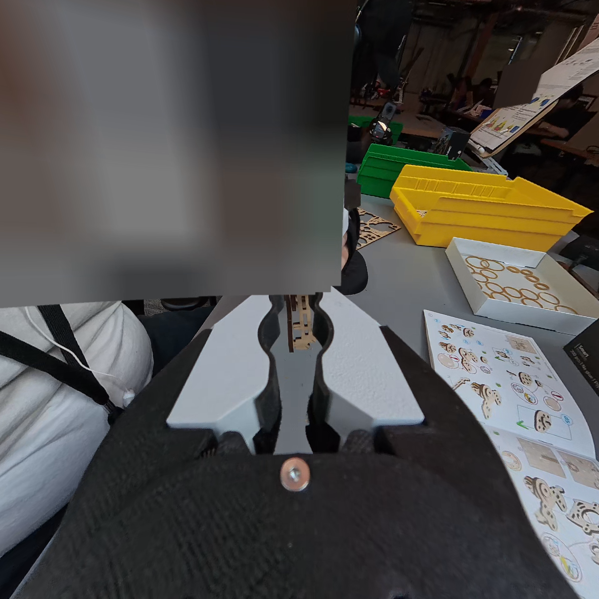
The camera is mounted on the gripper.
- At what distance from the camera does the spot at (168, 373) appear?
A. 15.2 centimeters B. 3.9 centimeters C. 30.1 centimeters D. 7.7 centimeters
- D
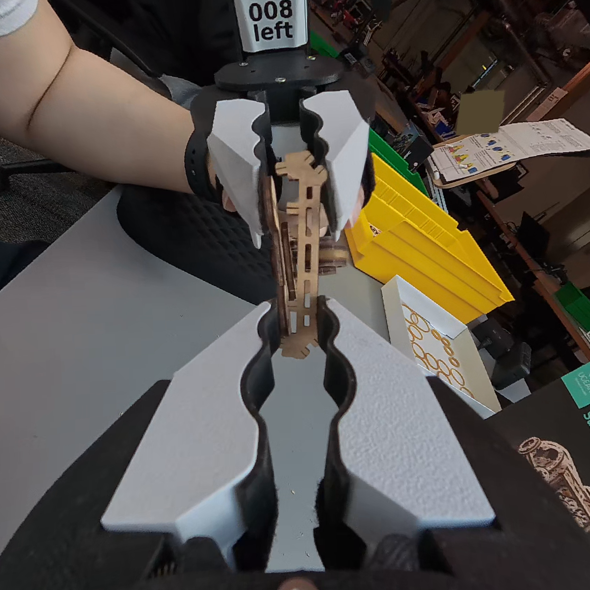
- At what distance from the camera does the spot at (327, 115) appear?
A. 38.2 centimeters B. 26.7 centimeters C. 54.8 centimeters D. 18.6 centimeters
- D
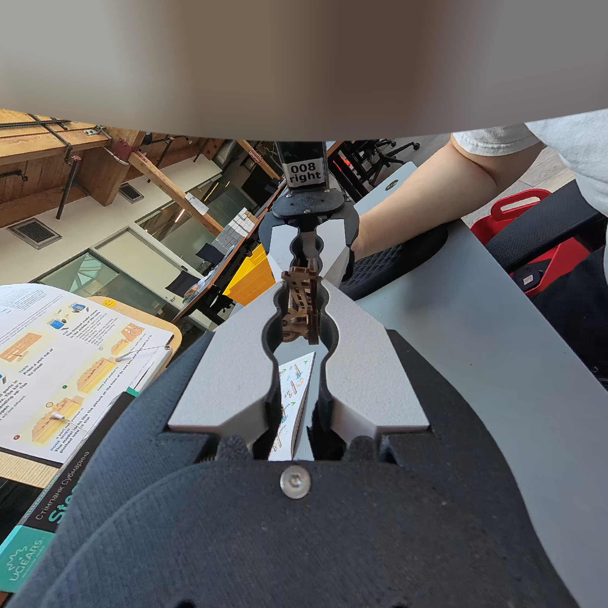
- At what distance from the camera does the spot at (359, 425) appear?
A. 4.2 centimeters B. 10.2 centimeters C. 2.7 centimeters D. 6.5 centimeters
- D
